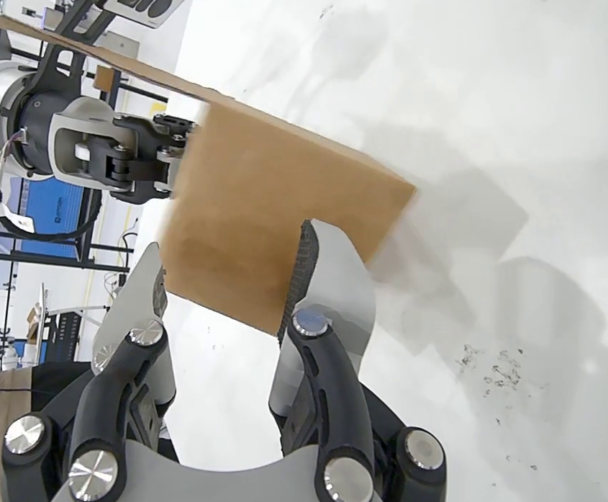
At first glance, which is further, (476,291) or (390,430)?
(476,291)

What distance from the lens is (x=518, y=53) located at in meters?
0.165

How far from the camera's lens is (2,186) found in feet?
0.572

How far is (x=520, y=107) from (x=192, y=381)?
0.379 m

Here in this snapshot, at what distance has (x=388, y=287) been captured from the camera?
8.06 inches

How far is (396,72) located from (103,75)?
4.112 feet

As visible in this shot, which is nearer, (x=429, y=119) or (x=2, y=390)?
(x=429, y=119)

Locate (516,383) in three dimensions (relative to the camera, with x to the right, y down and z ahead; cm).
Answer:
(8.3, 5.3, 15.3)

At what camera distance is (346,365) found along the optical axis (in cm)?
7.8

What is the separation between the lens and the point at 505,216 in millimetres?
164

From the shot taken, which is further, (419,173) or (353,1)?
(353,1)

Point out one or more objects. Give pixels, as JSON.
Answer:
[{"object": "carton", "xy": [252, 189]}]

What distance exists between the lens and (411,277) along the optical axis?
0.194 m

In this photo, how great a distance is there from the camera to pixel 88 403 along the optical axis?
0.061 metres

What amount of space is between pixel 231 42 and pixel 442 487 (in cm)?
44.8

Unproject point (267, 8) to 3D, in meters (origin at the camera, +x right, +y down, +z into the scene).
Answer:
(-0.038, -0.241, 0.334)

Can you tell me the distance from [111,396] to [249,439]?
257mm

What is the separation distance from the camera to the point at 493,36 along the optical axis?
17.3cm
